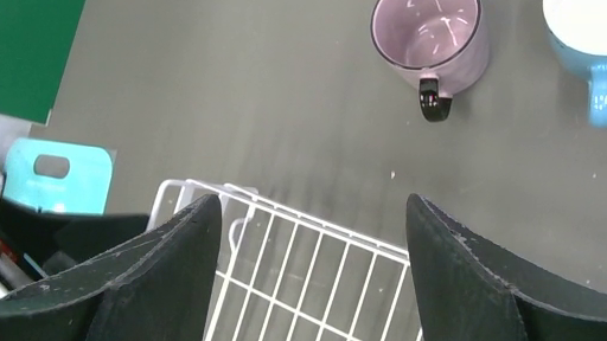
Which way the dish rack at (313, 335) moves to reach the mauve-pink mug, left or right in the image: right.
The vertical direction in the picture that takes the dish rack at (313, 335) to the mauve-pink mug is up.
